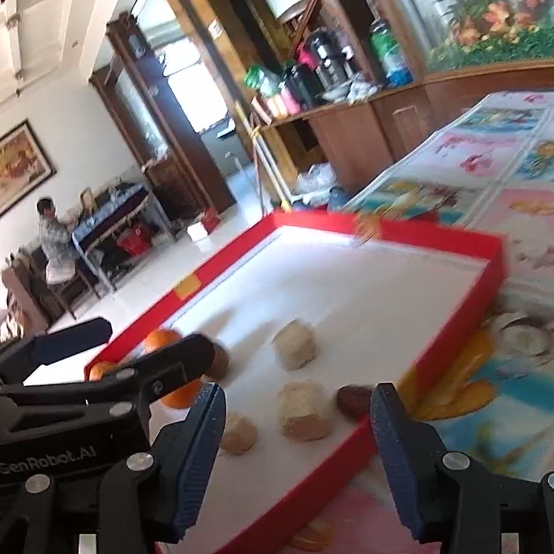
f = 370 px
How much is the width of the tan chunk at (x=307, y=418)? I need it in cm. My estimate is 2.5 cm.
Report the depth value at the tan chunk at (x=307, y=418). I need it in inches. Close to 6.3 in.
